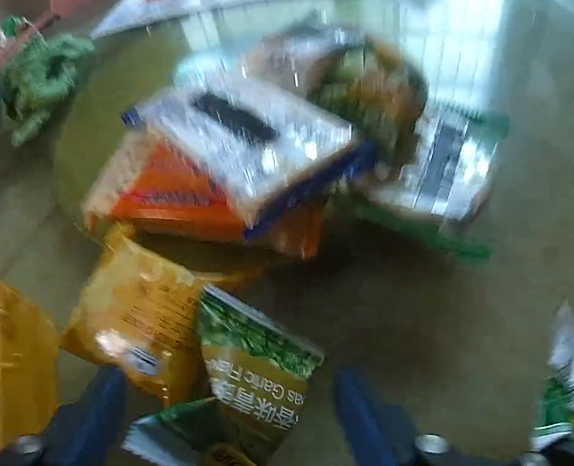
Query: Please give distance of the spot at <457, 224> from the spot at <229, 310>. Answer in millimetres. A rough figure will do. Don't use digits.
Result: one hundred one millimetres
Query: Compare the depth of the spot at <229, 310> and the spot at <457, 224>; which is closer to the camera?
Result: the spot at <229, 310>
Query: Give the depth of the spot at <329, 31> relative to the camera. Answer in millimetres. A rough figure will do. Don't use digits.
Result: two hundred forty-seven millimetres
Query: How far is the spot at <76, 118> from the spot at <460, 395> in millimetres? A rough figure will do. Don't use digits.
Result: three hundred thirty-four millimetres
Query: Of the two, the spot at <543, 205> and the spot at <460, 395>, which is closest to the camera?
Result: the spot at <460, 395>
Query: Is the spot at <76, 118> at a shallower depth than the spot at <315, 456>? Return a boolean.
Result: false
